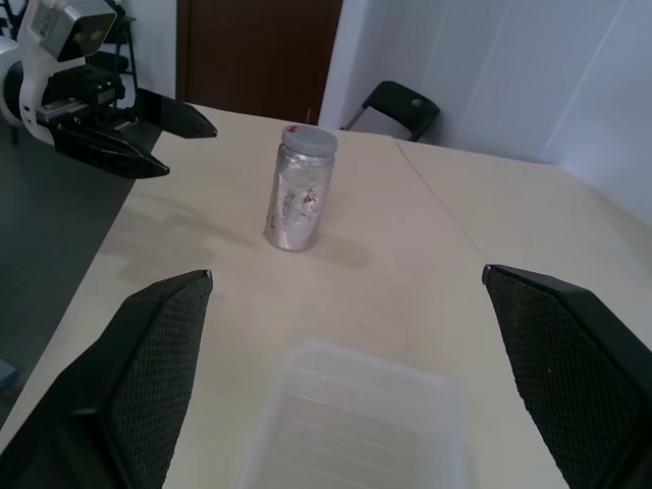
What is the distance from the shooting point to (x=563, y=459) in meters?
0.070

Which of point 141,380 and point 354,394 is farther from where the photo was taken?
point 354,394

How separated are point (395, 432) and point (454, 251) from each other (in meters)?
0.260

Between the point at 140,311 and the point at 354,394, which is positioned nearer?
the point at 140,311

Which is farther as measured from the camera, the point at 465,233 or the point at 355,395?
the point at 465,233

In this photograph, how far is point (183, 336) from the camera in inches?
3.25

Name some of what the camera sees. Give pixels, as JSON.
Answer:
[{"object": "black chair", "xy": [392, 107]}]

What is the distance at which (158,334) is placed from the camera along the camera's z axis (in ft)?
0.229

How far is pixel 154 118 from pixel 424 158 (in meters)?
0.496

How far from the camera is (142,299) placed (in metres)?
0.077

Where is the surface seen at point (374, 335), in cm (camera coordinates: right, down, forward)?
(4.3, 7.4, 31.5)

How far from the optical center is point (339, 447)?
230 mm

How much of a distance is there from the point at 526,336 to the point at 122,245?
1.094 ft

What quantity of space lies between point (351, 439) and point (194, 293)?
0.606 ft

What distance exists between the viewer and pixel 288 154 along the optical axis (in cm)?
33.6

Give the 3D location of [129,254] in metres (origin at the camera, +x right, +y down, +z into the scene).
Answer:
(-0.158, 0.010, 0.333)

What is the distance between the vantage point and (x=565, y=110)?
84.2 cm

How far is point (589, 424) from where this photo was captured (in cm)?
6.4
